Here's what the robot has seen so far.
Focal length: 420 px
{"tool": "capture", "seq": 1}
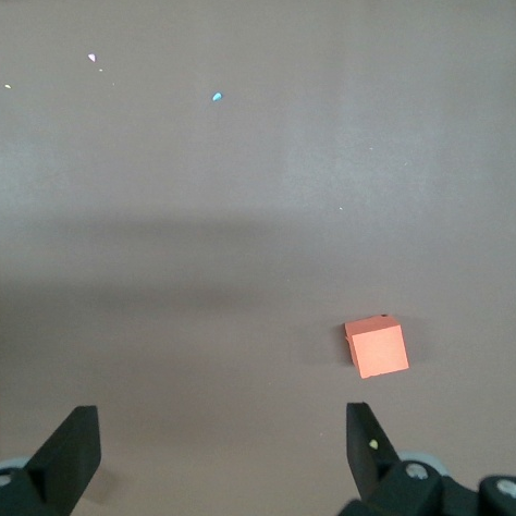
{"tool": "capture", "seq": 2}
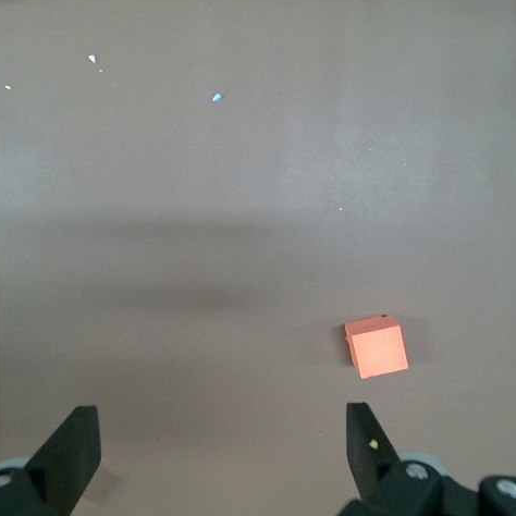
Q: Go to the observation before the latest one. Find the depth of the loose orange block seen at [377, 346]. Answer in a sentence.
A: The loose orange block seen at [377, 346] sits 529 millimeters from the camera.
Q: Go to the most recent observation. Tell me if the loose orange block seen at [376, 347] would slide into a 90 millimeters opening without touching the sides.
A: Yes.
